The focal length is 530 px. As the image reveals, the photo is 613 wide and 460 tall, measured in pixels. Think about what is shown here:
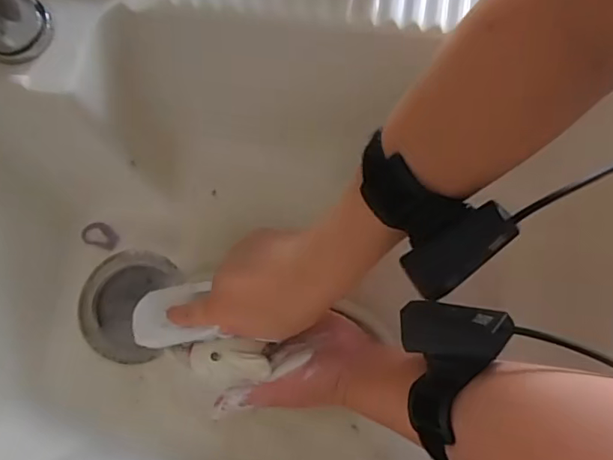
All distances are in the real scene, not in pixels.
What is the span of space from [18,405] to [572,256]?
0.51m

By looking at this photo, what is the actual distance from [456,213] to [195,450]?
0.33 m

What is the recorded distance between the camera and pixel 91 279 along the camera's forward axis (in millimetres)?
541

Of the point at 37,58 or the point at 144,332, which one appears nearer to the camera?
the point at 37,58

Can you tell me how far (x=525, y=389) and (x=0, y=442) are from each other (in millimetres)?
378

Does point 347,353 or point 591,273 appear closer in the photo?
point 347,353

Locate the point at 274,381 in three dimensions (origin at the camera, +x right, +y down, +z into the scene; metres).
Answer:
(-0.026, 0.124, 0.436)

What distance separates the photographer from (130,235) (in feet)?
1.81

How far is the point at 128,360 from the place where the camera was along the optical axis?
53.3 centimetres

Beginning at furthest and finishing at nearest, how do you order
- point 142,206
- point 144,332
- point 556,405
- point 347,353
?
1. point 142,206
2. point 144,332
3. point 347,353
4. point 556,405

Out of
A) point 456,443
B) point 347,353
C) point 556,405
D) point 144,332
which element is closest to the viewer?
point 556,405

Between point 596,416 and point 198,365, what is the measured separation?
337mm

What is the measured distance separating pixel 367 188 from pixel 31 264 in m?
0.36

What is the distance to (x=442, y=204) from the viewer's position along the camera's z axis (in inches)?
13.04

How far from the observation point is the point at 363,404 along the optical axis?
415 mm

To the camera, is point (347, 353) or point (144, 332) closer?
point (347, 353)

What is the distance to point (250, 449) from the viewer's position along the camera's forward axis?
0.52 meters

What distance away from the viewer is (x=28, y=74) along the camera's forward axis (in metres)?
0.35

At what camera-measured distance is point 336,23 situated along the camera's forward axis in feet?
1.24

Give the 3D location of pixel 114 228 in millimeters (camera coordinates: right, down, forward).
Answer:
(-199, -2, 552)

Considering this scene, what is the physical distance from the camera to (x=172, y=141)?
0.53 metres

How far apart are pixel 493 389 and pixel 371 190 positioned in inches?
5.60

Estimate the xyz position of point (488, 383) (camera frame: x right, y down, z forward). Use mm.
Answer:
(112, 95, 328)
